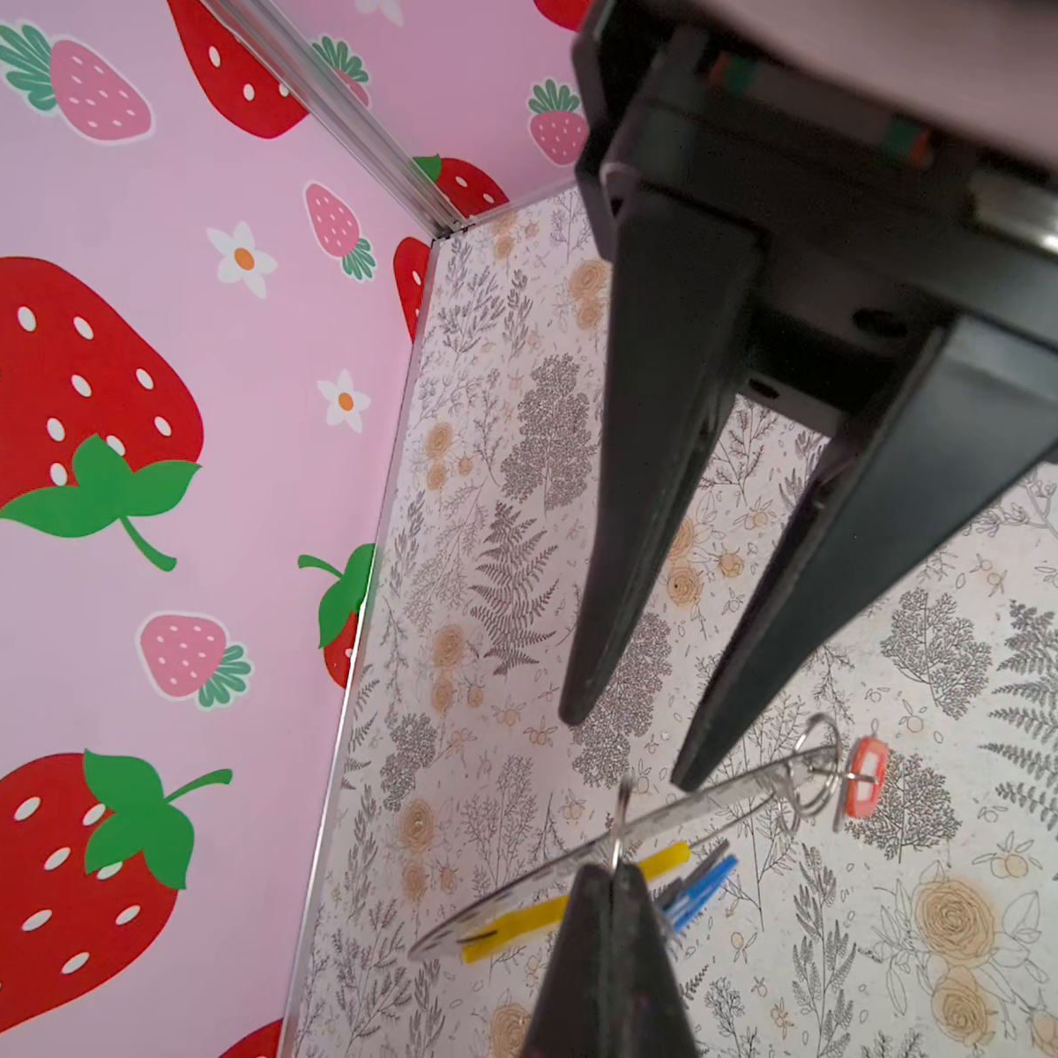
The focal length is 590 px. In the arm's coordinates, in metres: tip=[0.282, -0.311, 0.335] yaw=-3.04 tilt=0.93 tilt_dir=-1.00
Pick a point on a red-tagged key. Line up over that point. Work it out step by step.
Red-tagged key: pixel (868, 790)
Spot straight below the gripper: (881, 804)
Error right in the image ≈ -0.006 m
Error up in the image ≈ 0.008 m
Image right, in the arm's axes = (cos(yaw), sin(yaw)) = (cos(-3.04), sin(-3.04)) = (-0.995, -0.101)
Image up, in the arm's axes = (-sin(yaw), cos(yaw)) = (0.101, -0.995)
Move = error right * image right + error up * image up = -0.006 * (-0.995, -0.101) + 0.008 * (0.101, -0.995) = (0.007, -0.007) m
Target = tip + move = (0.282, -0.311) + (0.007, -0.007) = (0.289, -0.318) m
Distance to move = sqrt(0.007^2 + (-0.007)^2) = 0.010 m
Already lined up (within 0.02 m)? 0.010 < 0.02, so yes
